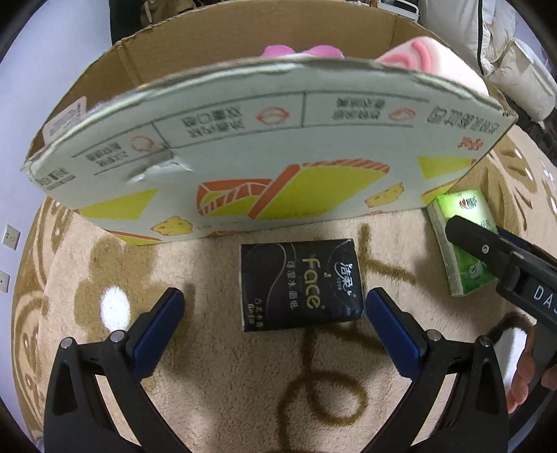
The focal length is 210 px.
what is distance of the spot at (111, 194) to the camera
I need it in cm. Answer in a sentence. The camera sees the spot at (111, 194) at a depth of 7.1 centimeters.
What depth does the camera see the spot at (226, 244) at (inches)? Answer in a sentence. From where the picture was taken, the spot at (226, 244) is about 5.4 inches away.
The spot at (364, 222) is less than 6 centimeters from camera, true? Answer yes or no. no
